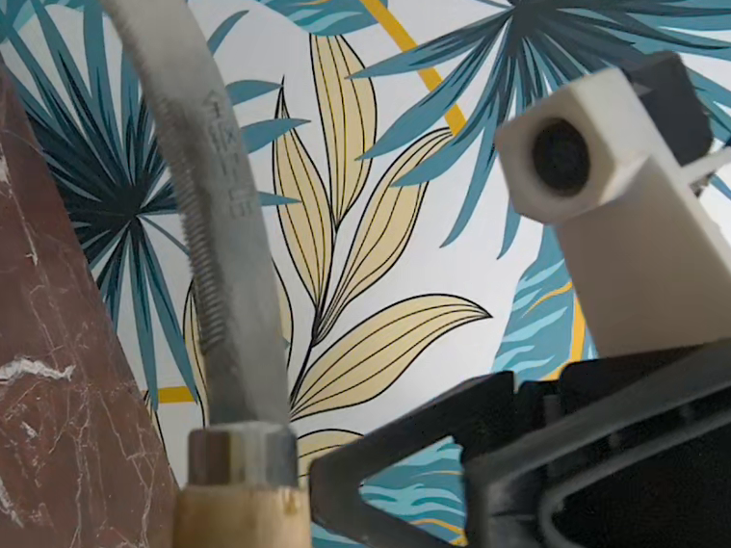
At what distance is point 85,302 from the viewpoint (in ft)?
1.671

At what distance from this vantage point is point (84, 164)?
61.5 centimetres

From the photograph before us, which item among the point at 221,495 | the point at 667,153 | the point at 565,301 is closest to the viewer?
the point at 221,495

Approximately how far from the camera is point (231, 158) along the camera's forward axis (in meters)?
0.102

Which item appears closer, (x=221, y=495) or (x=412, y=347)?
(x=221, y=495)

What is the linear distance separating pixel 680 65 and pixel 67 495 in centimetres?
35.9

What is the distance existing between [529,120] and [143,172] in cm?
50.5

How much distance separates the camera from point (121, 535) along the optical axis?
1.372ft

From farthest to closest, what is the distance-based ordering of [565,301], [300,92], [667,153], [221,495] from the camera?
[565,301] → [300,92] → [667,153] → [221,495]

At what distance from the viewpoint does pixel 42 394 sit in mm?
380

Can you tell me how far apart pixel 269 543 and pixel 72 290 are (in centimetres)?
46.1

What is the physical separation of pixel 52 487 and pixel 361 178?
404 millimetres

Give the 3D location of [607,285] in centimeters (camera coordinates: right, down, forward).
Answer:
(6.6, 0.4, 20.3)

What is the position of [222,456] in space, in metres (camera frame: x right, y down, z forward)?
(-0.020, 0.024, 0.089)

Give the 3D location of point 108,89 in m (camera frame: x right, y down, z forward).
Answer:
(-0.257, -0.172, 0.615)

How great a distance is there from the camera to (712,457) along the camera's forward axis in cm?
16.2

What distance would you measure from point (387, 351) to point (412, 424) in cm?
46.9

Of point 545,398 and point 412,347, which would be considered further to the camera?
point 412,347

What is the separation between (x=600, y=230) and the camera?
0.199 meters

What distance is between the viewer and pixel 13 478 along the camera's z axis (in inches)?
12.24

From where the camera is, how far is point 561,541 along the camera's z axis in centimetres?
14.3

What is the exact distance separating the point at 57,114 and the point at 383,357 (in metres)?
0.400
